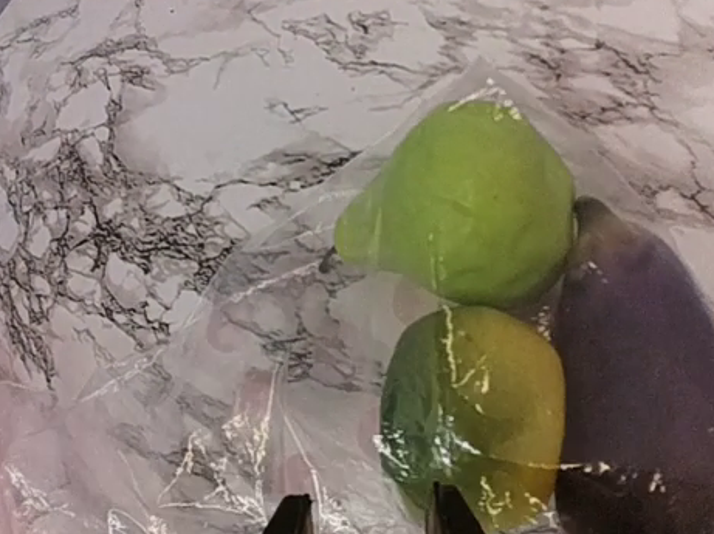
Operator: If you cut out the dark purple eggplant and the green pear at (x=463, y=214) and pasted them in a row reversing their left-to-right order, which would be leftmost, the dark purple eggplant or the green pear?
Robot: the dark purple eggplant
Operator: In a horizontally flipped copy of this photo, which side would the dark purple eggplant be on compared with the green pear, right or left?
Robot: left
